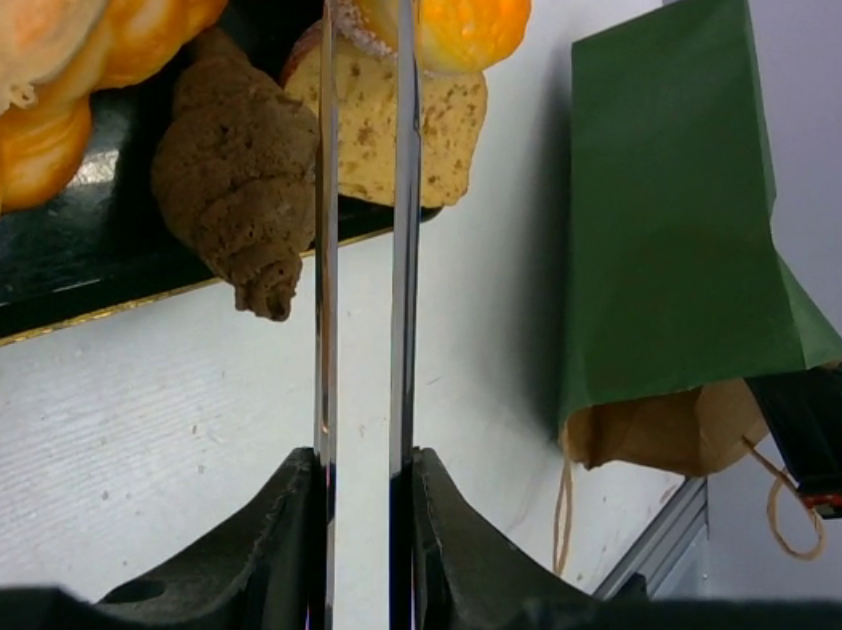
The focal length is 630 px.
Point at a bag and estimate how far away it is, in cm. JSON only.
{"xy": [671, 229], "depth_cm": 33.5}
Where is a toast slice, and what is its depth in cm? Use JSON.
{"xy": [367, 125], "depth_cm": 28.2}
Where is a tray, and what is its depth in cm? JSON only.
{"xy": [63, 261], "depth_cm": 22.7}
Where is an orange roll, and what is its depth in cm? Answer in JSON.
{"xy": [471, 5], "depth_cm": 20.7}
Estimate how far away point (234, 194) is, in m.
0.210
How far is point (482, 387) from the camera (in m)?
0.426
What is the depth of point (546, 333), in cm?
47.9
